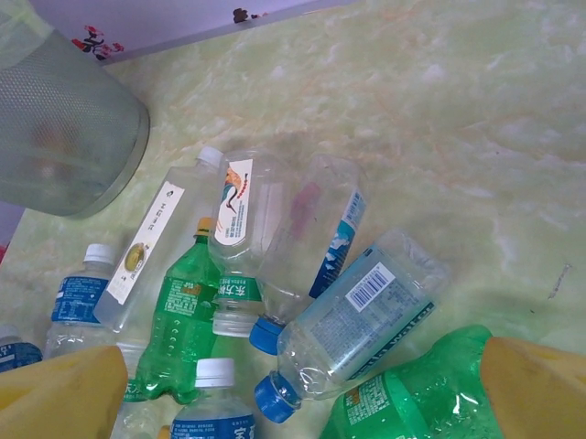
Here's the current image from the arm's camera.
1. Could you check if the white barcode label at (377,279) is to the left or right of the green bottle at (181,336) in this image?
right
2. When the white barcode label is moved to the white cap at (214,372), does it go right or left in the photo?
left
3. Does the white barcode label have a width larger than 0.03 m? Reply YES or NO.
NO
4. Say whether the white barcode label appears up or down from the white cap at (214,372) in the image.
up
